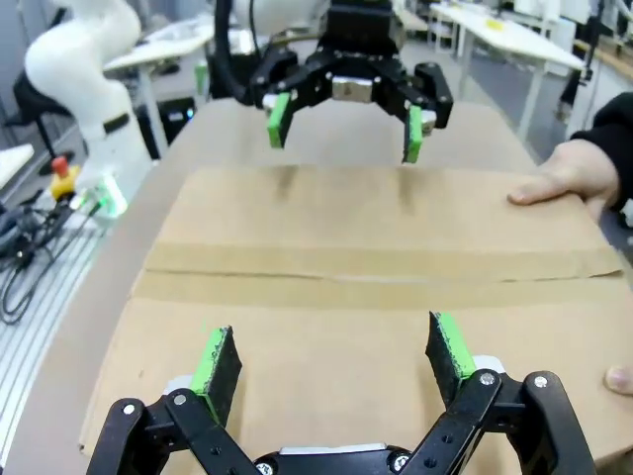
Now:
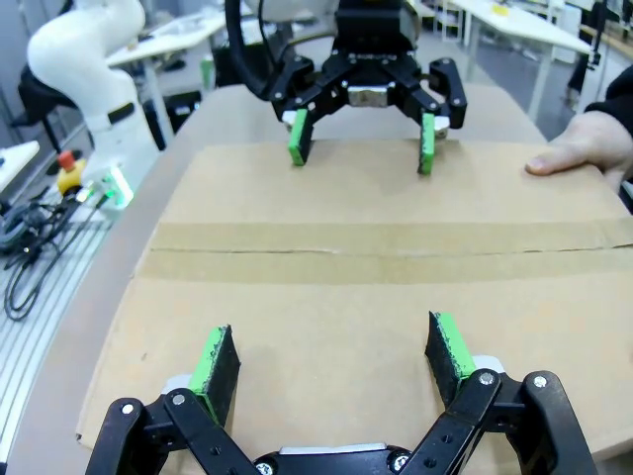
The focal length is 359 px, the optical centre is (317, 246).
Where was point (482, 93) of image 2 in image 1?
[471, 111]
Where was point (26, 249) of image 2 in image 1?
[19, 254]
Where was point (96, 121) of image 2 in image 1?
[91, 130]
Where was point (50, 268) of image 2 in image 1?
[44, 273]
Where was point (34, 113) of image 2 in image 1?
[28, 113]
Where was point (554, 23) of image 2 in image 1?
[548, 37]
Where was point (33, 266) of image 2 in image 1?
[26, 270]
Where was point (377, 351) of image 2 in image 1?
[353, 372]
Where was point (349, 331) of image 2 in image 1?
[329, 353]
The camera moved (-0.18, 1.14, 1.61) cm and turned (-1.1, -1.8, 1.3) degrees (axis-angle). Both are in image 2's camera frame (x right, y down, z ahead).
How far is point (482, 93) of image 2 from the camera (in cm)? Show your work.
Same point in image 1: (471, 111)
Lens distortion: too large to triangulate
Depth by eye ≈ 60.7 cm
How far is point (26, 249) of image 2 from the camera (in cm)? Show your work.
Same point in image 1: (19, 254)
Lens distortion: too large to triangulate
Depth by eye ≈ 53.9 cm
